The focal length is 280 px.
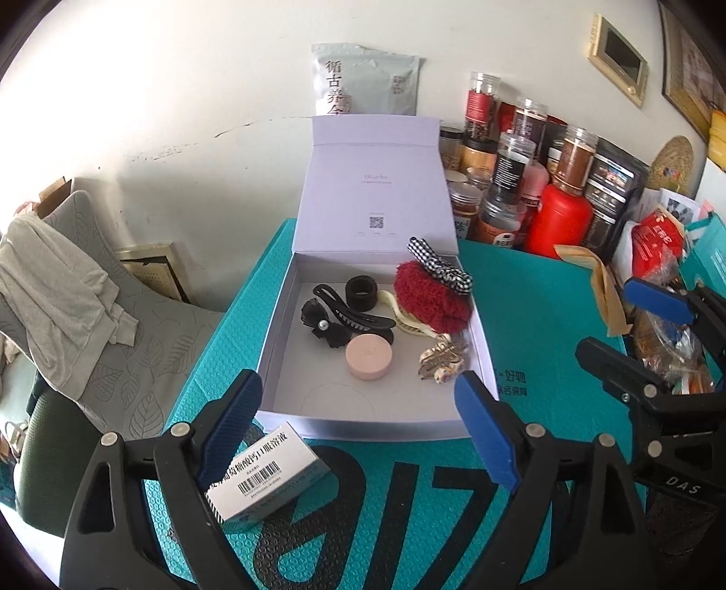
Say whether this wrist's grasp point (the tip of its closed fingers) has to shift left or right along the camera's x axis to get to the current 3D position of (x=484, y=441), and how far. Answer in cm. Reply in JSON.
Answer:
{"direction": "right", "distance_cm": 4.3}

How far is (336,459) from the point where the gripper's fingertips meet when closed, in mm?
168

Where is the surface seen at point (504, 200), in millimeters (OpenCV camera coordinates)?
(238, -151, 397)

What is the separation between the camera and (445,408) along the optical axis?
273 millimetres

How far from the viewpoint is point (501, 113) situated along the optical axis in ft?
1.358

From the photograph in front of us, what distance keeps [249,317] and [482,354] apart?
0.297m

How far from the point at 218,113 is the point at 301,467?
2.065 feet

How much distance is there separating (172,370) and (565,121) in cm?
113.8

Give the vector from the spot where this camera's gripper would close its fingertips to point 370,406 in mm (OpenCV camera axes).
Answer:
(12, 86, 147)

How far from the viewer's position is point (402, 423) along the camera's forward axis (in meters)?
0.213

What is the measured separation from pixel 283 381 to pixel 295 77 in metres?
0.527

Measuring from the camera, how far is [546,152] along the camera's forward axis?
1.379 feet

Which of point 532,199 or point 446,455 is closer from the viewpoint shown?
point 446,455

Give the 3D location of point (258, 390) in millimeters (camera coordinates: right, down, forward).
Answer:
(-43, 42, 108)

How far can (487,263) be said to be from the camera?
1.349ft

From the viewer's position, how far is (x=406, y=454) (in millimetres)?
241

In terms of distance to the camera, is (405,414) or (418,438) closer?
(418,438)

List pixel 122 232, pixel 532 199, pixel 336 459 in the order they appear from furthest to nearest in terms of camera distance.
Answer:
pixel 122 232 > pixel 532 199 > pixel 336 459

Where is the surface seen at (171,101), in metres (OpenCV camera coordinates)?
(-0.416, -0.423, 0.404)

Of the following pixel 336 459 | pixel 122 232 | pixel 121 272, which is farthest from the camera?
pixel 122 232

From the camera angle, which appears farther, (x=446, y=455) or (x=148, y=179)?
(x=148, y=179)

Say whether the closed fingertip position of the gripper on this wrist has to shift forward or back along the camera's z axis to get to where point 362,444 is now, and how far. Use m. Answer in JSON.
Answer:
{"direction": "forward", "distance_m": 0.118}

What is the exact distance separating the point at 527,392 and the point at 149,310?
89.5 centimetres

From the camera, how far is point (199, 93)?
405 mm

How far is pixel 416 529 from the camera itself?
7.22 inches

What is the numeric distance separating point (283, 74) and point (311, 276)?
0.404 m

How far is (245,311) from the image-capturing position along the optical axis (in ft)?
1.216
